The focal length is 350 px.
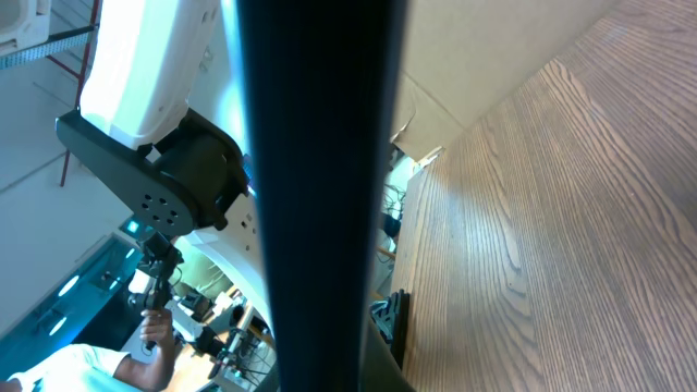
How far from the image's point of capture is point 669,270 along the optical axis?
29.7cm

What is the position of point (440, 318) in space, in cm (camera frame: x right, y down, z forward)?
(13.3, 17.4, 49.4)

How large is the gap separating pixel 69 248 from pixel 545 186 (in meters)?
5.446

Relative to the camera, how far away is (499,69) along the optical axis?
74.8 cm

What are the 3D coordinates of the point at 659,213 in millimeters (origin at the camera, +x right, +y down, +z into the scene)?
(300, 19, 334)

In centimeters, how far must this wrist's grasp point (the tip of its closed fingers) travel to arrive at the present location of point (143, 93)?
23.5

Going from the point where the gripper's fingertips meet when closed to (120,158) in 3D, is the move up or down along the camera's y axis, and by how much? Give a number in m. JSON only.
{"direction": "up", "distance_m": 0.063}

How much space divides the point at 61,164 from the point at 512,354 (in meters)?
5.475

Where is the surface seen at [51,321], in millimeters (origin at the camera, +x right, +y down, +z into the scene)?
(-3485, 1512, 4153)

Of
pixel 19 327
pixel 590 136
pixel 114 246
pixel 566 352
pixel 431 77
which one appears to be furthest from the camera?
pixel 114 246

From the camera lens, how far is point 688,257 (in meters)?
0.292

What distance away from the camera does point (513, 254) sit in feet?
1.497

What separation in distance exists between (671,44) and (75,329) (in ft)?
18.449

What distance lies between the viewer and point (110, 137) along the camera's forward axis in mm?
273

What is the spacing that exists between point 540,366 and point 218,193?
34.4 cm

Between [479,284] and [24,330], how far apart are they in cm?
540.6

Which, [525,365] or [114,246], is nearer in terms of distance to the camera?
[525,365]

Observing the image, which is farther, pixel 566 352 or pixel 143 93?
pixel 566 352

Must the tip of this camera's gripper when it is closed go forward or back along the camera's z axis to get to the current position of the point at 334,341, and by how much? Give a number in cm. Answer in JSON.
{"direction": "back", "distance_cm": 4.3}

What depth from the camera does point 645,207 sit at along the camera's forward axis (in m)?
0.349

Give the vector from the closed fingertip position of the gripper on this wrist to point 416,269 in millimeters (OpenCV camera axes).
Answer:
(126, 98, 531)

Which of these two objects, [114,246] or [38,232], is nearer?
[38,232]

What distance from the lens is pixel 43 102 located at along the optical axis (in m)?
3.575

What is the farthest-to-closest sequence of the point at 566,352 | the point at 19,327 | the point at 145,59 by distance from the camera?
the point at 19,327, the point at 566,352, the point at 145,59

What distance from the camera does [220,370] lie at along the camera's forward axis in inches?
56.48

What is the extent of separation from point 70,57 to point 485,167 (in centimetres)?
432.7

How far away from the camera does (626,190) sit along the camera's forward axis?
0.379 m
